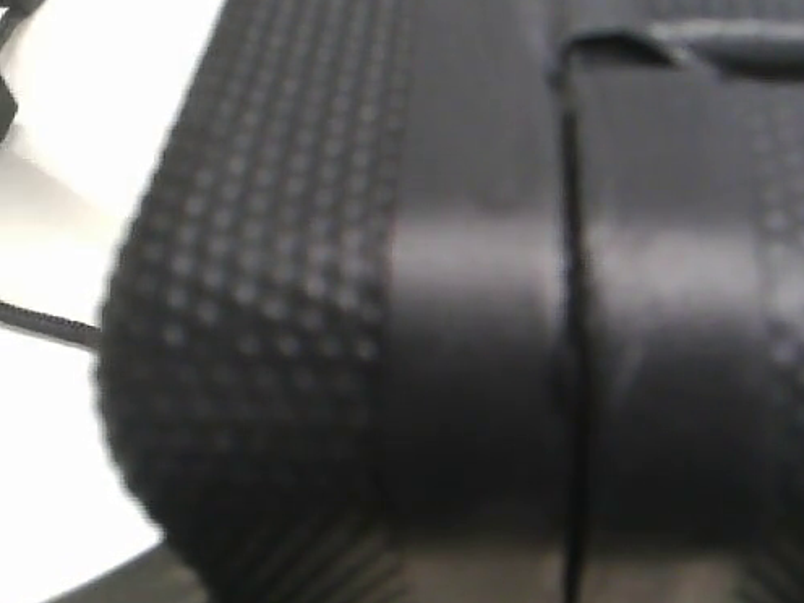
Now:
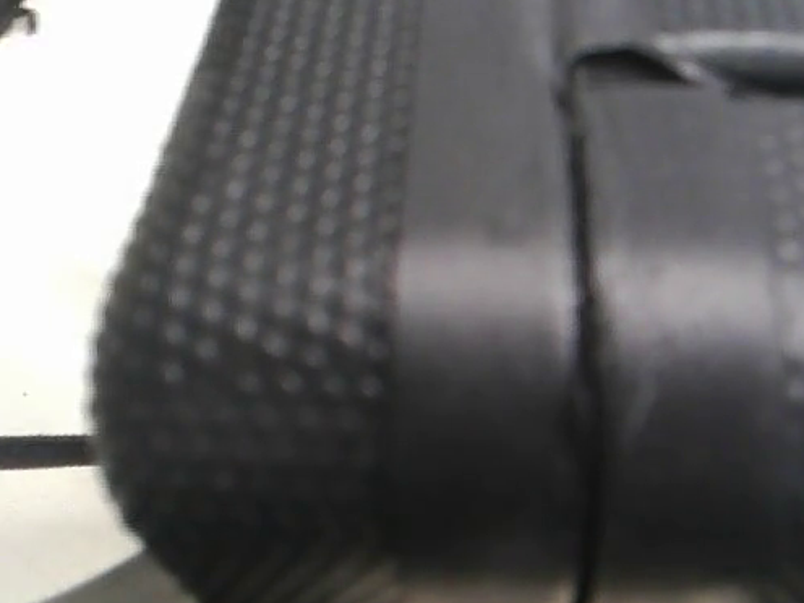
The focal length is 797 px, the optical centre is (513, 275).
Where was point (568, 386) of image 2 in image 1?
moved
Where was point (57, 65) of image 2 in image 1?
[160, 119]
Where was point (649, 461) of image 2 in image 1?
moved
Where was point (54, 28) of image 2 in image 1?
[154, 84]
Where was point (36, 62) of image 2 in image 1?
[141, 116]
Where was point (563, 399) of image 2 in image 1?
moved
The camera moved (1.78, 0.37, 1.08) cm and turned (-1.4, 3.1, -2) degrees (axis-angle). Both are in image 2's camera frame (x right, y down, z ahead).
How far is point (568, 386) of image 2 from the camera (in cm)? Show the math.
Match in image 1: it moved, so can't triangulate
Estimated depth ~ 4.3 cm
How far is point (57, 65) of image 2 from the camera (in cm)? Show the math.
Match in image 1: (160, 119)
Lens distortion: small
Corrected for the turn = (160, 119) rotated by (1.4, -3.1, 2) degrees = (111, 81)
Parallax in x = 111 - 57 = 54 px
Pixels from centre = 111 - 513 = -402 px
Depth = (focal length * move right - pixels from centre * move ahead) / parallax = (797 * 1.78 - (-402) * 1.08) / 54 = (1418.66 - (-434.16)) / 54 = 1852.82 / 54 = 34.3 cm
